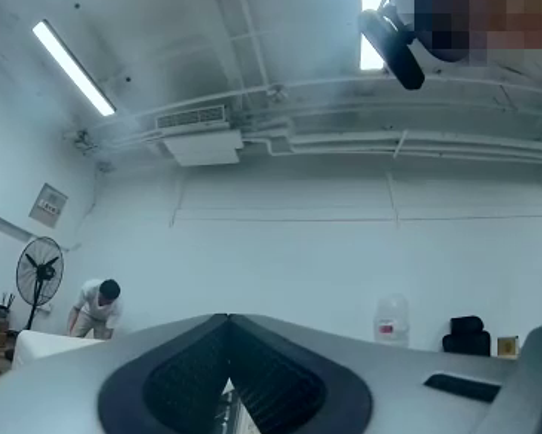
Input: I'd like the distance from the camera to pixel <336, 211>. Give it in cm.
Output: About 250.3 centimeters.
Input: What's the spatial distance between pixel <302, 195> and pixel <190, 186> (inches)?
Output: Just about 60.0 inches.
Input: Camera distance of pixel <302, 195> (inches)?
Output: About 104.5 inches.
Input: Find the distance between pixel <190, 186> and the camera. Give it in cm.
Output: Roughly 295.7 centimeters.
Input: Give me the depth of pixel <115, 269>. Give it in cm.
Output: It's about 253.5 centimeters away.
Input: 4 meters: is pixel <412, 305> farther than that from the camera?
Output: No.
